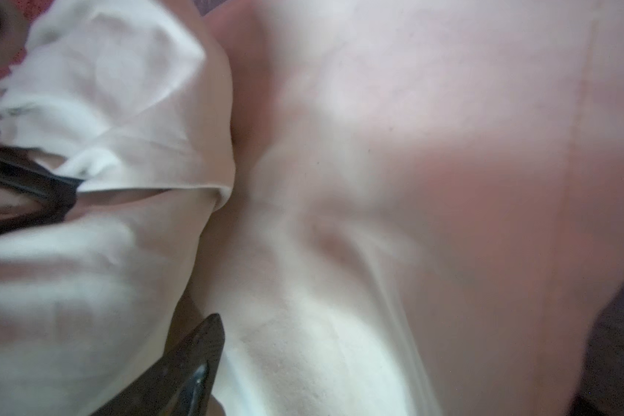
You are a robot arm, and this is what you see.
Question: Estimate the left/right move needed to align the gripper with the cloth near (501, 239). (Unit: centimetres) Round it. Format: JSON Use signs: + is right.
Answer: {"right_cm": 6}

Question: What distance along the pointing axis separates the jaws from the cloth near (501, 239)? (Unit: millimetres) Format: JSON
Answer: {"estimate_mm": 13}

